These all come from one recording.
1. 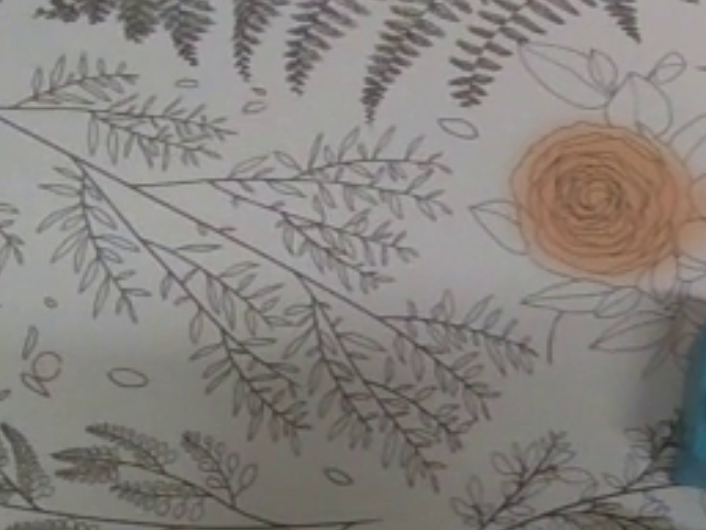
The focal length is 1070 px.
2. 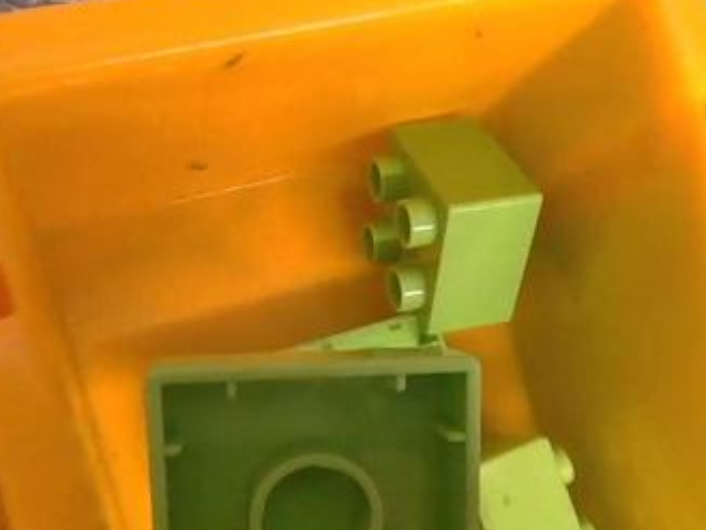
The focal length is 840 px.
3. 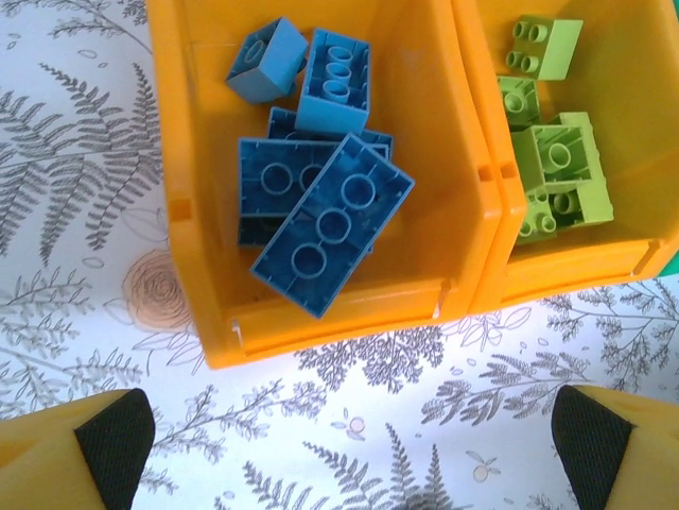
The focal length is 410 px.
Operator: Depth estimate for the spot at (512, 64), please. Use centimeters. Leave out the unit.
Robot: 25.4
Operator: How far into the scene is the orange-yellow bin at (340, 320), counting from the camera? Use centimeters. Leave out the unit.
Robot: 17.9
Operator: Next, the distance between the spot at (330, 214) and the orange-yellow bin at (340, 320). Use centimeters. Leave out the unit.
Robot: 5.0
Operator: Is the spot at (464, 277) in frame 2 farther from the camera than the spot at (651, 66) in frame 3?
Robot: no
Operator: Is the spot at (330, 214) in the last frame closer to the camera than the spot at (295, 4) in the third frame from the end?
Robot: yes
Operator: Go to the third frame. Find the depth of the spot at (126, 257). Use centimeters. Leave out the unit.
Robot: 20.0
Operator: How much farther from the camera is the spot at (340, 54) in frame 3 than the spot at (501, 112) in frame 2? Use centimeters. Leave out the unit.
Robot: 3.3
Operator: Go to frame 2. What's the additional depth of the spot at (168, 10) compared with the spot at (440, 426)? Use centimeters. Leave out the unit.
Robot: 2.6
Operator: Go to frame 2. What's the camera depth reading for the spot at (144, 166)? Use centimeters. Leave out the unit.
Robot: 15.1
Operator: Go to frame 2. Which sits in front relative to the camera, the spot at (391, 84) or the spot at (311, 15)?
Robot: spot at (311, 15)
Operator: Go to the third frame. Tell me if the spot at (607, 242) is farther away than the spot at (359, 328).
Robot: yes
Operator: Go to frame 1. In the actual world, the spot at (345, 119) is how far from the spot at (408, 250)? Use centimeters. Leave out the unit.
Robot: 3.7
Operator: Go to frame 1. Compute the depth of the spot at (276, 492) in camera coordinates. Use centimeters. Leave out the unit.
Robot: 21.0
